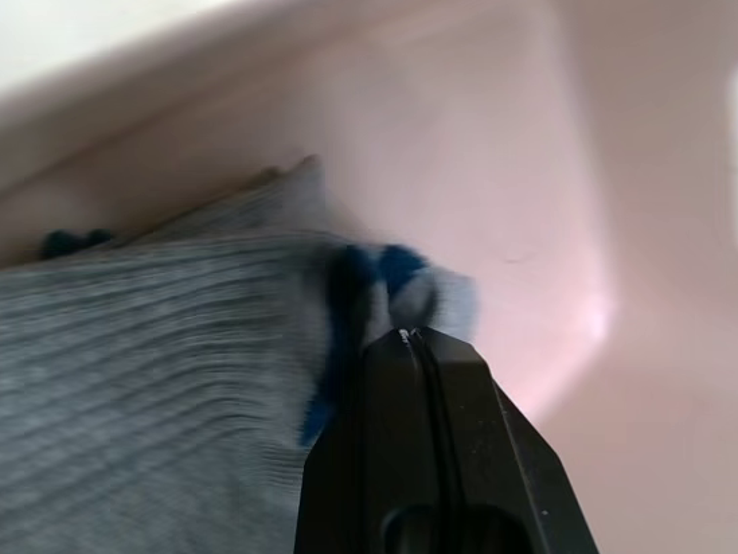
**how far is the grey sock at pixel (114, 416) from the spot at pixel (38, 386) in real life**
Around 1.2 cm.

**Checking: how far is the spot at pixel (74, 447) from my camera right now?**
Around 8.3 cm.

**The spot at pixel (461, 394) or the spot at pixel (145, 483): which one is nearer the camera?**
The spot at pixel (461, 394).

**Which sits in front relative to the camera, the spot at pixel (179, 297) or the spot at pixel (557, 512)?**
The spot at pixel (557, 512).

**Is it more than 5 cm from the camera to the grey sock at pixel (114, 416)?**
Yes.

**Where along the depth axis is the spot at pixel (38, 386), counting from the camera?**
Around 7.8 cm.

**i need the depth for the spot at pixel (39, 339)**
Around 7.7 cm.

